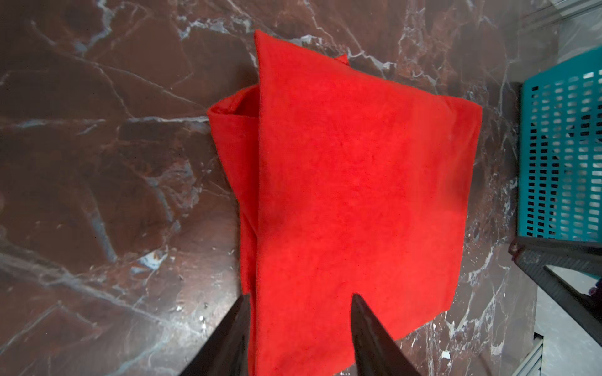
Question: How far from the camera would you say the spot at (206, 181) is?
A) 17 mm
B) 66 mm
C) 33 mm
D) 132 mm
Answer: D

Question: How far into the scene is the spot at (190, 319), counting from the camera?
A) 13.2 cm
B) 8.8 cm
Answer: A

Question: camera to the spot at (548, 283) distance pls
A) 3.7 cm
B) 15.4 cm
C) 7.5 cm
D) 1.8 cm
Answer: B

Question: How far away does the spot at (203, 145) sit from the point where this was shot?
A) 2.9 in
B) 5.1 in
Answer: B

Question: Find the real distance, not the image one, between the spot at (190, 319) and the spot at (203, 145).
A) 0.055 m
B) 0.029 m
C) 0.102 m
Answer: C

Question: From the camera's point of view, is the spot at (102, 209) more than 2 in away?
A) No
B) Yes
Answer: B

